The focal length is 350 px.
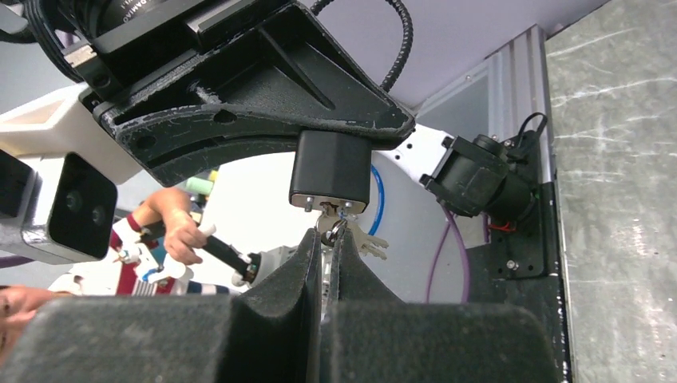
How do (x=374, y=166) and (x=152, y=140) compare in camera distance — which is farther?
(x=374, y=166)

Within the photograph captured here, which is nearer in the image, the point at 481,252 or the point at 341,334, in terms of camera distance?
the point at 341,334

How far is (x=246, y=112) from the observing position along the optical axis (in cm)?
14.2

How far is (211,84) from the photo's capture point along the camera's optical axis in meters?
0.15

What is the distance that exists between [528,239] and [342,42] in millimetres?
470

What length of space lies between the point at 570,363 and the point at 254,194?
7.961 feet

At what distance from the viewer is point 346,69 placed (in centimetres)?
16.1

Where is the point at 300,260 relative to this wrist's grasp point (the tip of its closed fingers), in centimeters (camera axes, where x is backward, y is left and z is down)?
(4.8, 0.7, 0.2)

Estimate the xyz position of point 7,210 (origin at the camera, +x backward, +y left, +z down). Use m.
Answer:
(-0.127, 0.125, 0.008)

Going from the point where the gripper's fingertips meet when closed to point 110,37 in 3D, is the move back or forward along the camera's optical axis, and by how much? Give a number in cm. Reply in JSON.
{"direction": "back", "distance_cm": 2.1}

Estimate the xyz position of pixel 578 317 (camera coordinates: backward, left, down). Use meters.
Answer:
(-0.347, -0.236, 0.129)

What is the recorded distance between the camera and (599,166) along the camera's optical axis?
38.3cm

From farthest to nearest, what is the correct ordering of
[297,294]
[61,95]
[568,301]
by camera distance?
[568,301] > [61,95] > [297,294]

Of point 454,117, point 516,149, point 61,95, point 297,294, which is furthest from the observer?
point 454,117

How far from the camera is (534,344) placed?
31mm

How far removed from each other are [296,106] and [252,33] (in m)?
0.04

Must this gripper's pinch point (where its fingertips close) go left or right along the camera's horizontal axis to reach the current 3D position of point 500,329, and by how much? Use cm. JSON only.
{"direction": "right", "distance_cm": 2.0}

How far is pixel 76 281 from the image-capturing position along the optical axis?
0.82 metres

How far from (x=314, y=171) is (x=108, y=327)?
0.11 metres

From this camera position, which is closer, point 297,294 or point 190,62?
point 297,294

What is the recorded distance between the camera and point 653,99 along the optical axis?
361 millimetres

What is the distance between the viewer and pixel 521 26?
1.810 feet

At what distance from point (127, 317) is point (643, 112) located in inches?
19.06

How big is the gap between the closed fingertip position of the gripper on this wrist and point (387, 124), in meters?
0.05

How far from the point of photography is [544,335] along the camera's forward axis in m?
0.03

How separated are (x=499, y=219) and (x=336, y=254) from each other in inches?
15.39

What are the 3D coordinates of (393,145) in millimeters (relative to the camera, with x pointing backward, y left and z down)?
(-161, -23, -21)
